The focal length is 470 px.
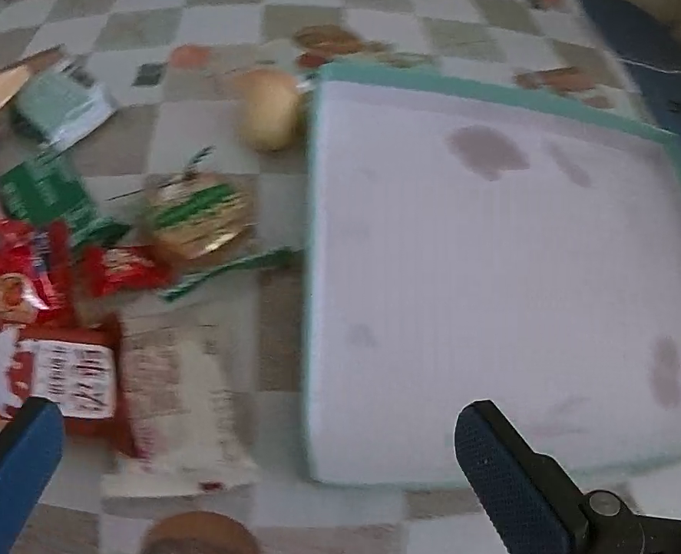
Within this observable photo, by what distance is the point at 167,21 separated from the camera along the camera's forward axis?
0.321 meters

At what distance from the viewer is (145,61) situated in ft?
0.971

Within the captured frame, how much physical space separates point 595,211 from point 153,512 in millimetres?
309

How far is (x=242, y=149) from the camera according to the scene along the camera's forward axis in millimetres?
268

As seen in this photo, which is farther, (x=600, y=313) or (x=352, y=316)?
(x=600, y=313)

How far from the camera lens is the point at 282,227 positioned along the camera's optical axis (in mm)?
247

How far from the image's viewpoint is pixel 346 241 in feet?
0.803

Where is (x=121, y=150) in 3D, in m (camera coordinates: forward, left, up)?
(0.257, 0.131, 0.077)

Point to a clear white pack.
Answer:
[183,413]

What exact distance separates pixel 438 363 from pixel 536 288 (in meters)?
0.077

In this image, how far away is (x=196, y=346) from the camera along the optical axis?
0.196 m

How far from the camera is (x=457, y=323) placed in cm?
23.3

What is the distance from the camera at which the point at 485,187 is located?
276mm

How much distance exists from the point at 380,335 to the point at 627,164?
0.253 meters

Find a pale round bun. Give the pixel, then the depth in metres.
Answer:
(271, 110), 0.248 metres

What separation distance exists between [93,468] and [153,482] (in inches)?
1.40

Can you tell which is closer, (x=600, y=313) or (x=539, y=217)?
(x=600, y=313)

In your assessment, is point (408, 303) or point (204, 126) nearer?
point (408, 303)

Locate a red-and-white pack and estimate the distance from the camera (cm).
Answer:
(33, 375), 14.9 cm

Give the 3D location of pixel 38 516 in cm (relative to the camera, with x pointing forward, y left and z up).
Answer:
(16.0, 13.0, -11.1)
